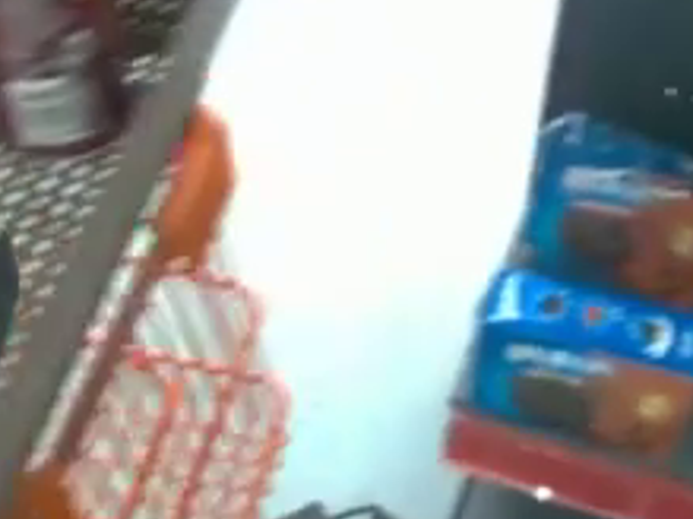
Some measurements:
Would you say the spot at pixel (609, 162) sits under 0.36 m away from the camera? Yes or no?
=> No.
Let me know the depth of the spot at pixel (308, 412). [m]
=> 1.30
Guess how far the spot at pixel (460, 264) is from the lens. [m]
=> 1.44
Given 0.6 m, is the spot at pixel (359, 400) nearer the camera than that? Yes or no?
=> No.
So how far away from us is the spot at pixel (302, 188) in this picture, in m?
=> 1.50
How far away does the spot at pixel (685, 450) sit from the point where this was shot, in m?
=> 0.68
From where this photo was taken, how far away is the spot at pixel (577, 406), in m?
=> 0.67
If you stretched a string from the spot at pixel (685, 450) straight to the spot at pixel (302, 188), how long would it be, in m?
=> 0.90
